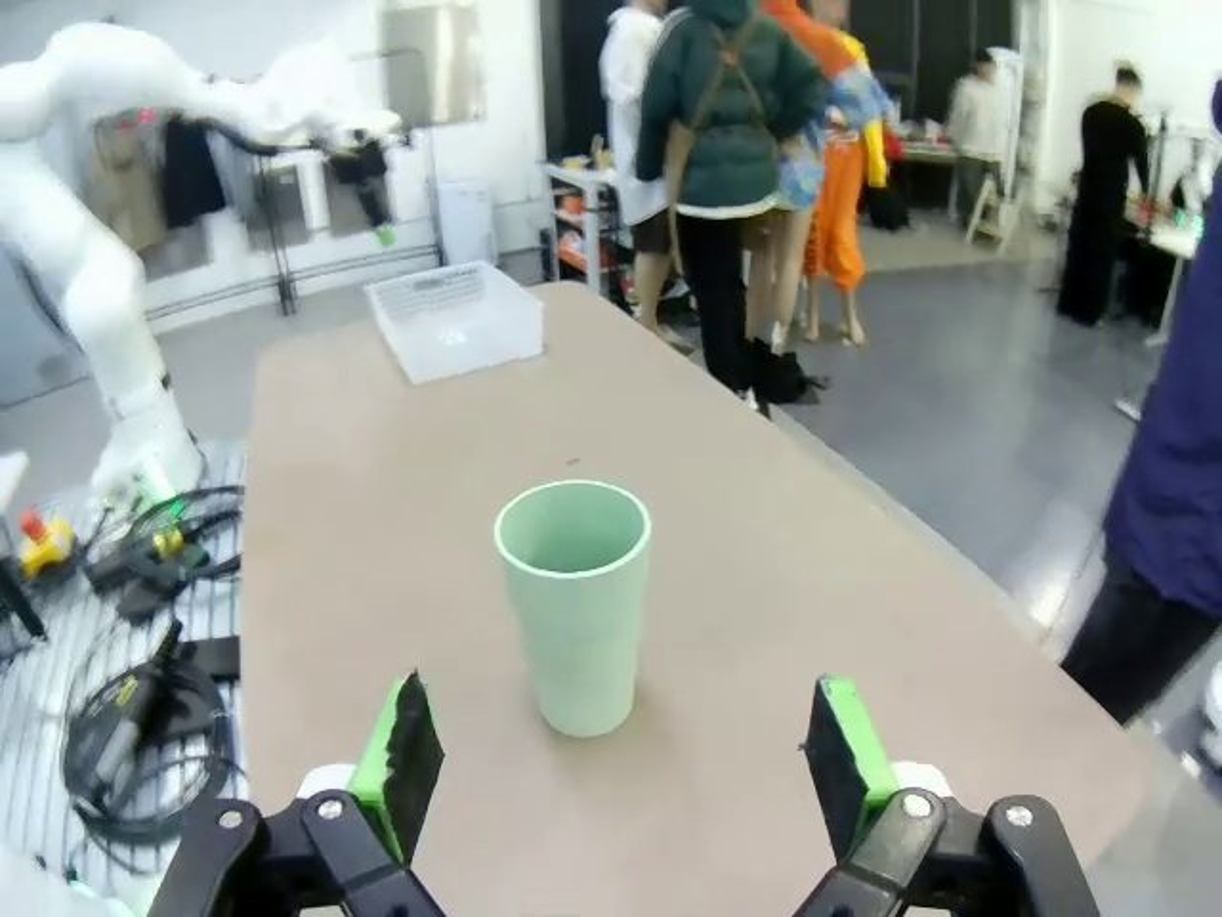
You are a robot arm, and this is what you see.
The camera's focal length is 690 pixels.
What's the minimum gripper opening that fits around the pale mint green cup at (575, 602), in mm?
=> Close to 75 mm.
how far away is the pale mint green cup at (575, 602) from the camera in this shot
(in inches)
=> Roughly 14.2 in.
